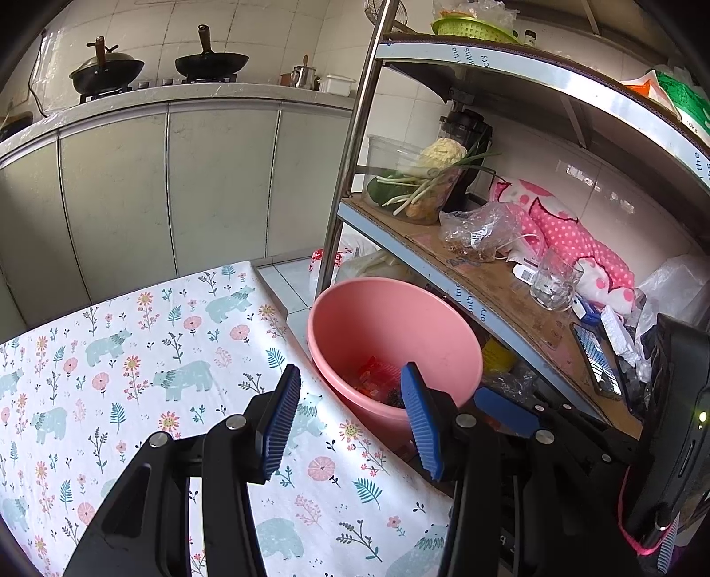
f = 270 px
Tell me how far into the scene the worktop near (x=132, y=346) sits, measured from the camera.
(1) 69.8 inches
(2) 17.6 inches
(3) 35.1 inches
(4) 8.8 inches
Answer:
(4) 8.8 inches
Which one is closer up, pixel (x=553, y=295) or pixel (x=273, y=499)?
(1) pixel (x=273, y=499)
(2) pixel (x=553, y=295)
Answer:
(1) pixel (x=273, y=499)
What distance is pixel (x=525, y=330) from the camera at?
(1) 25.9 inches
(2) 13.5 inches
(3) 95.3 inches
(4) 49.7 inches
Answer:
(2) 13.5 inches
